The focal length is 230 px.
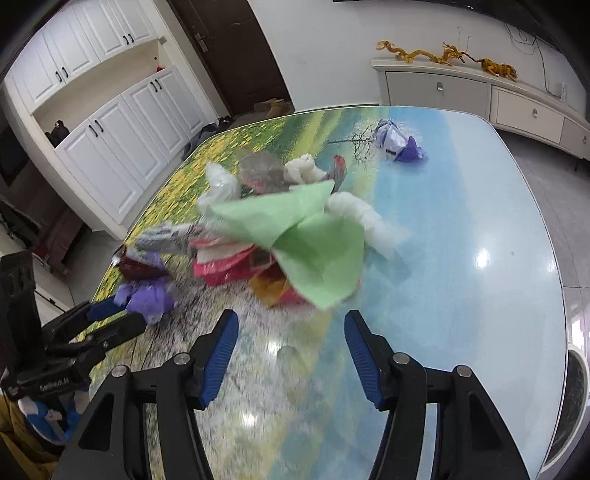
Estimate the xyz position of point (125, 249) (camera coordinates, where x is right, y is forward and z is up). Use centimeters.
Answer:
(-14.3, 15.9, 0.7)

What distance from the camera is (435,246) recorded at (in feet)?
0.474

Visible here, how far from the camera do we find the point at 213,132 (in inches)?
73.33

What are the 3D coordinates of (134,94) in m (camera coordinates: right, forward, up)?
(-1.292, 1.156, 1.343)

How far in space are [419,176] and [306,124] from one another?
0.216 m

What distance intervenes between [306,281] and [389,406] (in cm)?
7.8

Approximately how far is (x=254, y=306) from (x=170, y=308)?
80 millimetres

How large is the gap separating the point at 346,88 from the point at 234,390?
155.4 centimetres

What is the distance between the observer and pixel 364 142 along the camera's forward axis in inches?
9.59

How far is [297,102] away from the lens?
4.278ft

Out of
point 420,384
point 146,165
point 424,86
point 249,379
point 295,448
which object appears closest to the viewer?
point 420,384

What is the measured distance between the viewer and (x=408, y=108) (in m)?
0.269

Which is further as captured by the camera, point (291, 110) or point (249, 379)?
point (291, 110)

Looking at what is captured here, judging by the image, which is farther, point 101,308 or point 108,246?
point 108,246

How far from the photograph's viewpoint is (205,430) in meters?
0.120

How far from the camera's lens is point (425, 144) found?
8.27 inches

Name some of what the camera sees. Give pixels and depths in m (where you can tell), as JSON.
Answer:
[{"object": "low sideboard", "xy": [479, 96]}, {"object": "purple bag", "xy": [151, 299], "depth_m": 0.163}, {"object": "green paper", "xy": [309, 243], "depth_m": 0.124}]

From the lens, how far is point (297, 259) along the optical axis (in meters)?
0.126
